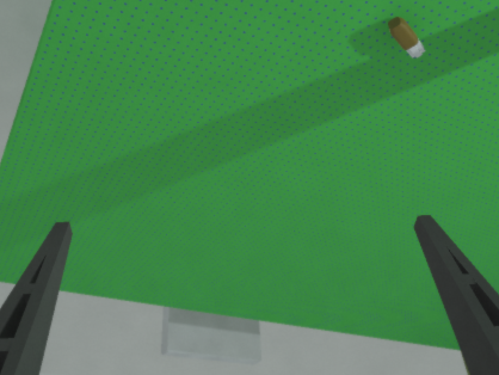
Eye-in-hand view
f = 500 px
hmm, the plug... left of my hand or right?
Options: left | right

right

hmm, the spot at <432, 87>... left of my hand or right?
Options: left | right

right

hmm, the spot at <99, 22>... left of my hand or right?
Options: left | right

left

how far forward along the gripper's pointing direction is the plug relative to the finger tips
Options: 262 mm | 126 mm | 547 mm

262 mm

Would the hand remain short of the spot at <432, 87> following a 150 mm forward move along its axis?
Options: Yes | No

Yes

